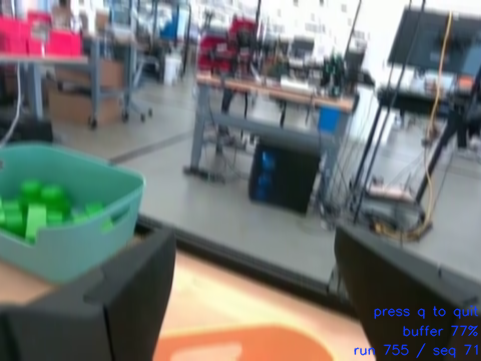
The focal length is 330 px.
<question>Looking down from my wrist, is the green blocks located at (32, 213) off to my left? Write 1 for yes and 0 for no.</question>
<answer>1</answer>
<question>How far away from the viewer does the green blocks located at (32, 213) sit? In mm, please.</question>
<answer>354 mm from the camera.</answer>
